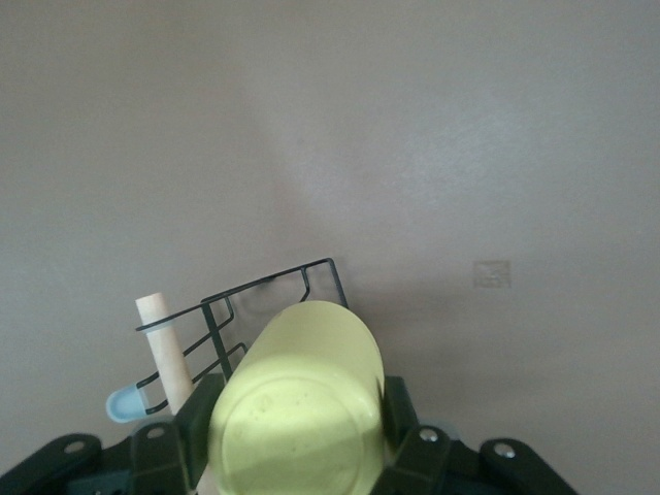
| the surface at (252, 387) z-depth | 122 millimeters |
| straight-line distance the surface at (548, 86) to the surface at (272, 450) | 336 millimeters |
| sensor-to-surface at (48, 326) distance | 415 millimeters |
| the surface at (522, 249) to the surface at (252, 387) dist | 279 millimeters |
